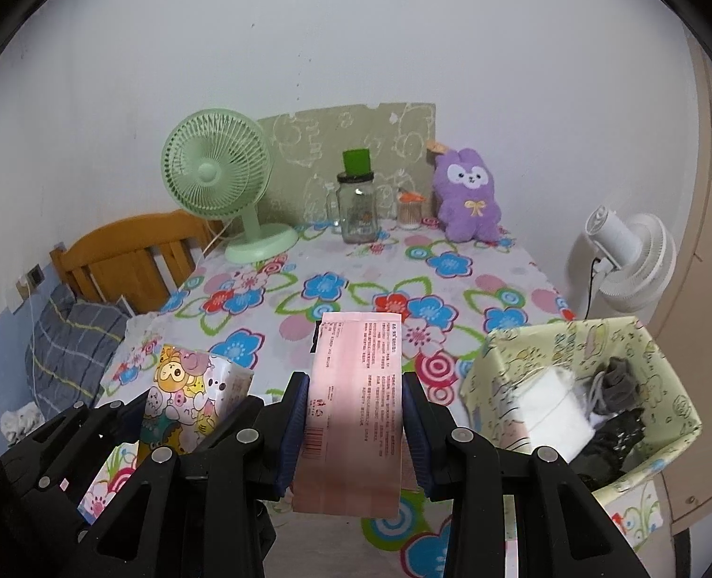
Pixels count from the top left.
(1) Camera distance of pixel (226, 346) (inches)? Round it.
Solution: 15 in.
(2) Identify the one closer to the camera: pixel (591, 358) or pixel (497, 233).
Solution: Pixel (591, 358).
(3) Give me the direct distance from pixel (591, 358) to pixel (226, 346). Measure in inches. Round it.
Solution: 18 in.
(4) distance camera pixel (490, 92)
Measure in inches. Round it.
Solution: 20 in.
